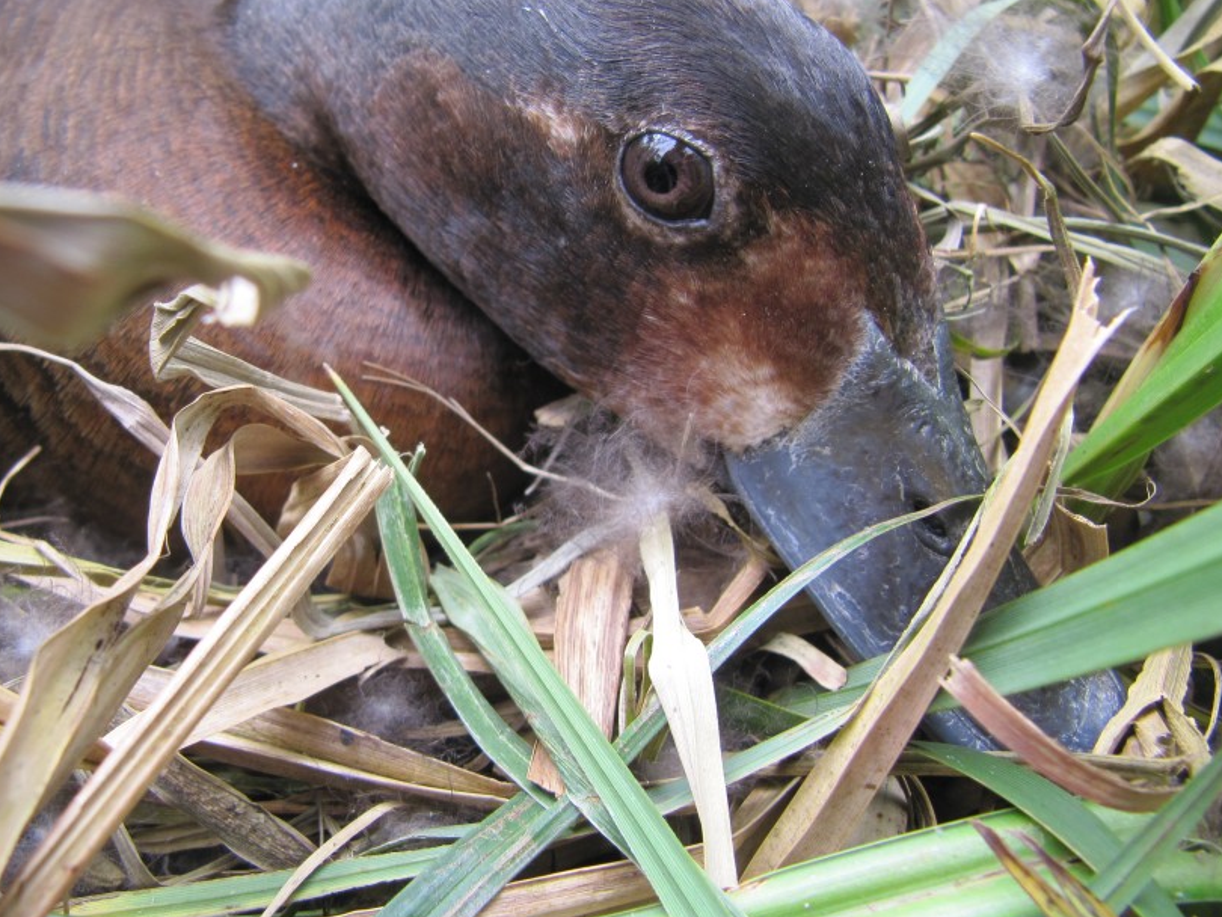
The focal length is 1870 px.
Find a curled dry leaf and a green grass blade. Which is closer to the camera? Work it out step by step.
Curled dry leaf: pixel (1041, 744), depth ≈ 17.1 cm
Green grass blade: pixel (438, 641), depth ≈ 20.7 cm
Compare the depths: 17.1 < 20.7
Closer to the camera: curled dry leaf
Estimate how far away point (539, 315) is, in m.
0.228
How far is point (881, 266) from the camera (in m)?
0.210
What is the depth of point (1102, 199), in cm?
24.9
